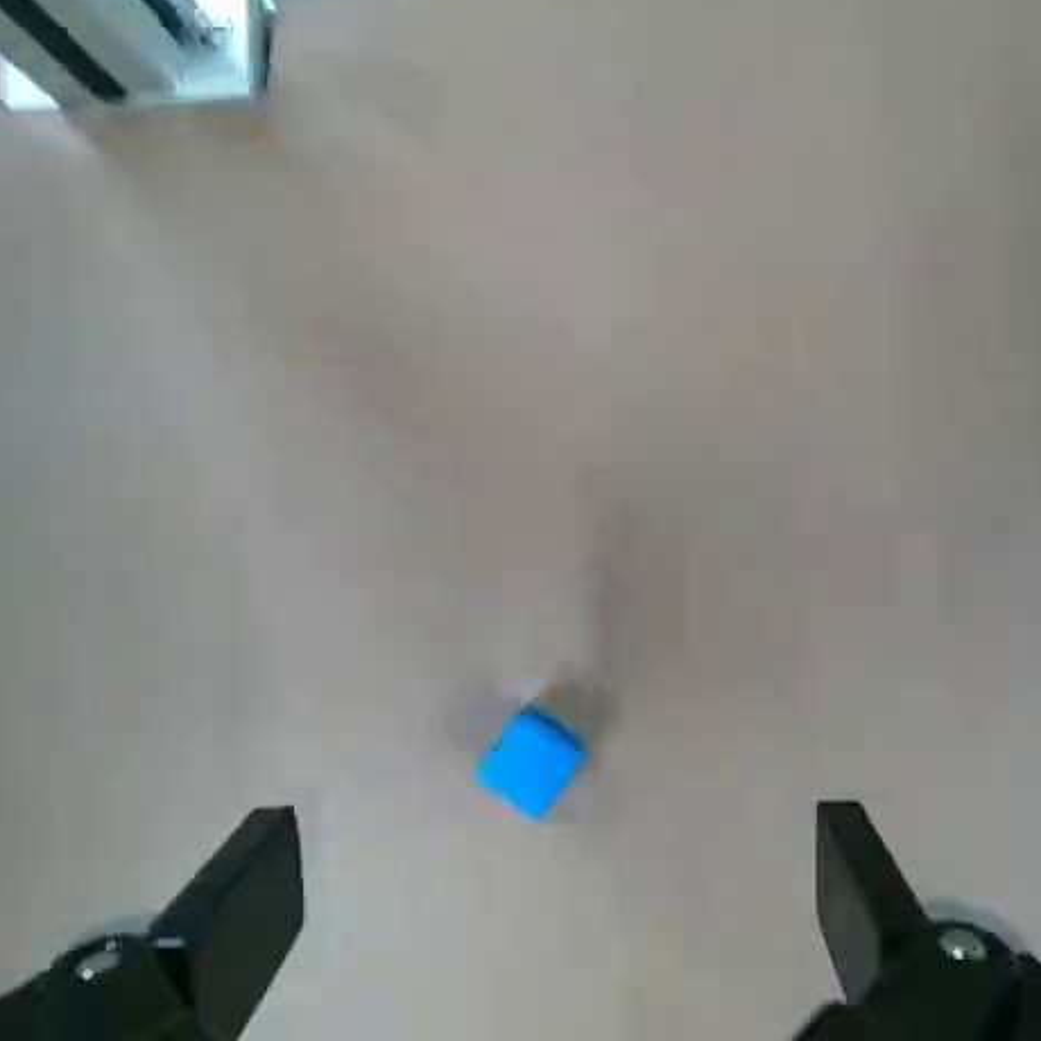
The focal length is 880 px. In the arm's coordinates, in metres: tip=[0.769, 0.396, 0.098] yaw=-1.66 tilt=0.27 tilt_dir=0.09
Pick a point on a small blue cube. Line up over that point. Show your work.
Small blue cube: pixel (537, 756)
Where the gripper would land: (599, 748)
Offset right in the image ≈ -0.015 m
Offset up in the image ≈ 0.000 m
Image right, in the arm's axes = (cos(yaw), sin(yaw)) = (cos(-1.66), sin(-1.66)) = (-0.089, -0.996)
Image up, in the arm's axes = (-sin(yaw), cos(yaw)) = (0.996, -0.089)
Move = offset right · image right + offset up · image up = -0.015 · (-0.089, -0.996) + 0.000 · (0.996, -0.089) = (0.001, 0.015) m
Goal = tip + move = (0.769, 0.396) + (0.001, 0.015) = (0.770, 0.411) m
Length of the move = √(0.001² + 0.015²) = 0.015 m
Lined up already (within 0.02 m)? 0.015 < 0.02, so yes
